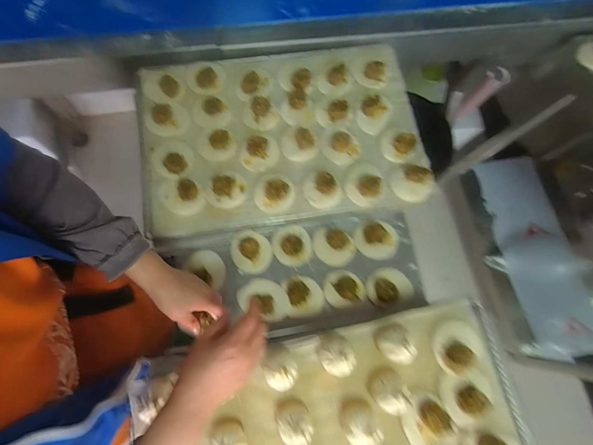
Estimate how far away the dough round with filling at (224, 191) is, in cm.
60.4
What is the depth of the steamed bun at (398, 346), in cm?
48.1
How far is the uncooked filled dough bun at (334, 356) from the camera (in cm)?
47.5
